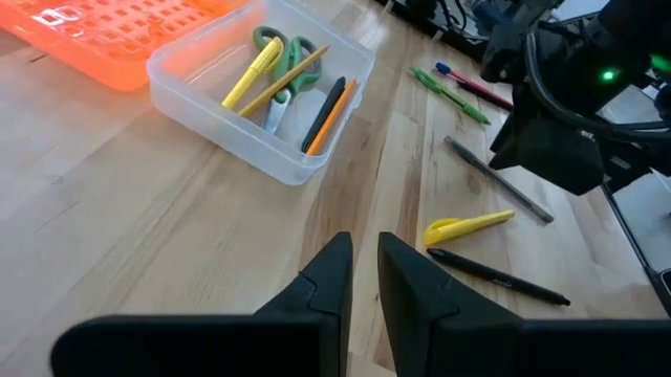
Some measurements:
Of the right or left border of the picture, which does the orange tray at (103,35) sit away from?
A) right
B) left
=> A
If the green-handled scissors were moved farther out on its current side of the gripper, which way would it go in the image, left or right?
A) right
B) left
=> B
